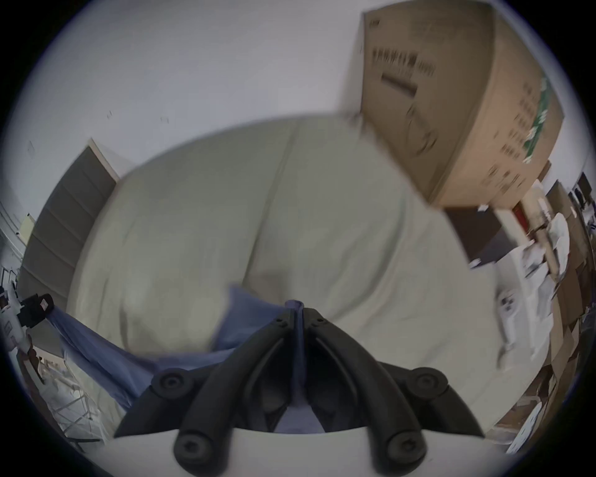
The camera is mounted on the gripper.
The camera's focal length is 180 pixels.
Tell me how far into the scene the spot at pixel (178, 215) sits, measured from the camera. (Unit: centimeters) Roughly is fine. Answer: The spot at pixel (178, 215) sits about 41 cm away.
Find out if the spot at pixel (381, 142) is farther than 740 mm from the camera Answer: No
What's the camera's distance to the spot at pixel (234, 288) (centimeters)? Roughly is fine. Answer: Maybe 29 cm.
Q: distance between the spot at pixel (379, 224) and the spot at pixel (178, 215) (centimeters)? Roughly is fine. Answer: 50 cm
